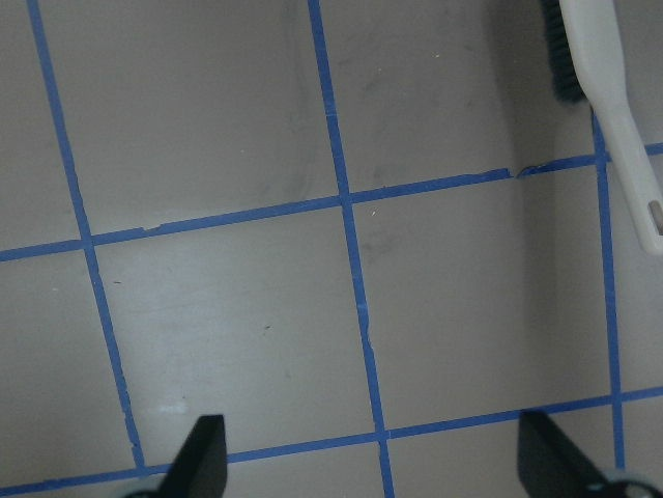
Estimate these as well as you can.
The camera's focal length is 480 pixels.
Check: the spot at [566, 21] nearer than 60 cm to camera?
yes

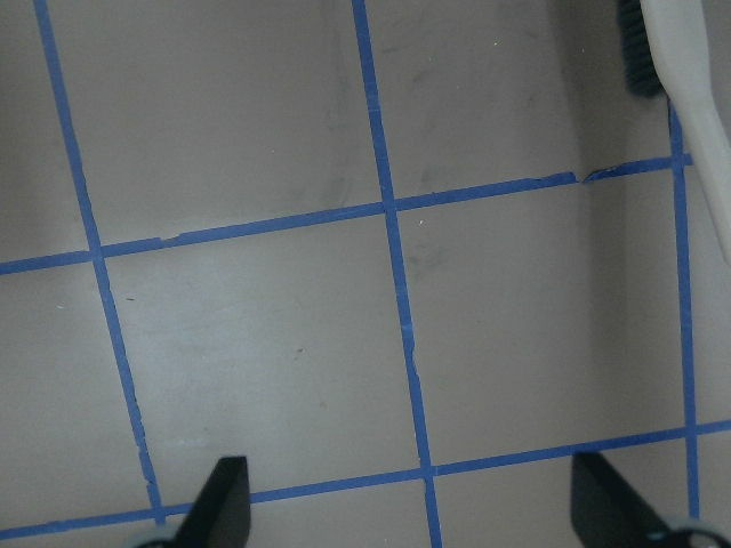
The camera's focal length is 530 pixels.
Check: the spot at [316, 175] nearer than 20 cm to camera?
no

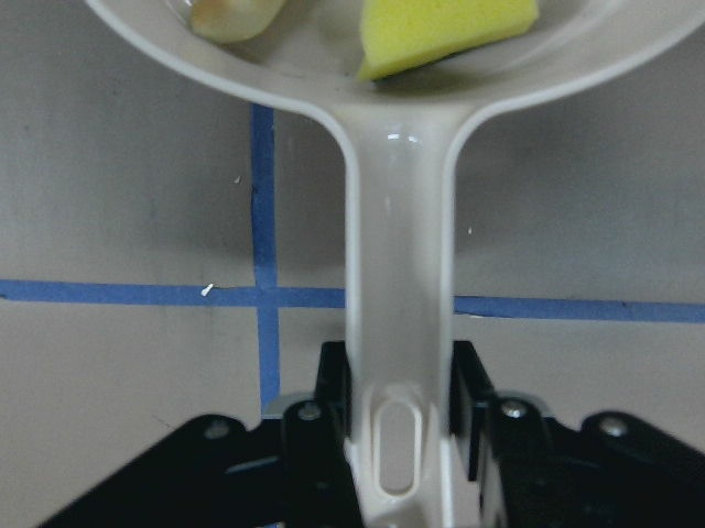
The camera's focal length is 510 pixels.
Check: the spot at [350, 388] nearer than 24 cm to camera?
yes

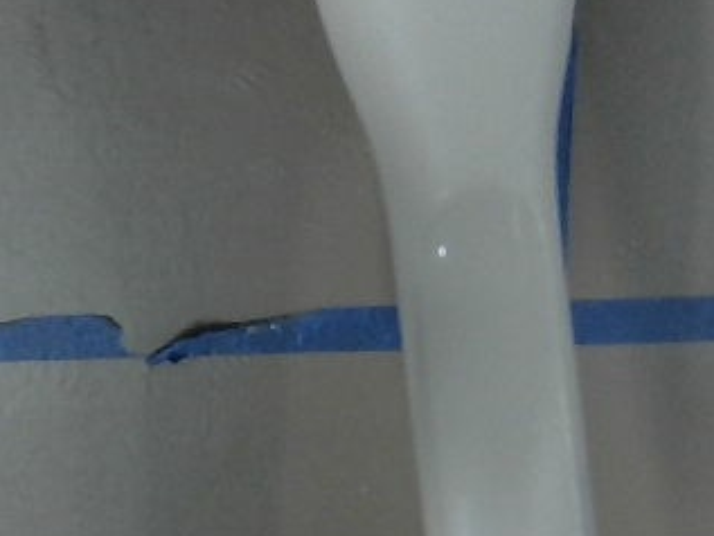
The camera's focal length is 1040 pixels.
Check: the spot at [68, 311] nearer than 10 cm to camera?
no

